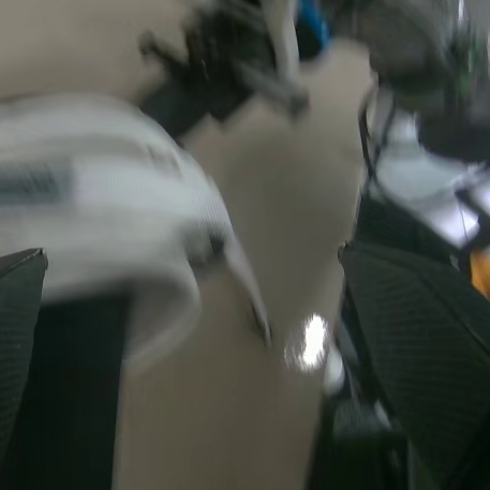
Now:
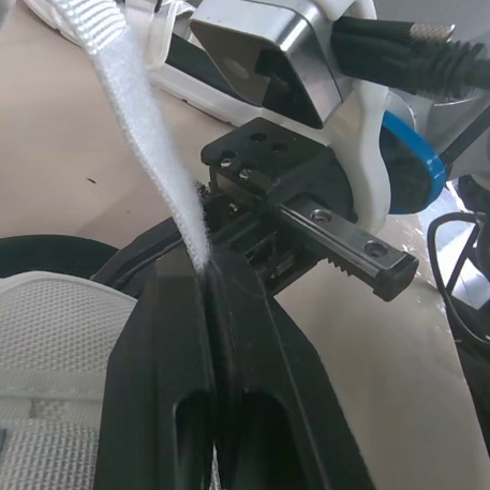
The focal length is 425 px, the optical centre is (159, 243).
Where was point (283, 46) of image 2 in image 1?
out of view
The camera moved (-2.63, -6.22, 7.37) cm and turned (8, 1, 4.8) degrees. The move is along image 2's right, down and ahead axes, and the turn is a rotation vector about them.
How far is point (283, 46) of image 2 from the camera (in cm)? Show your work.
In image 1: out of view, so can't triangulate
Depth: about 9.4 cm
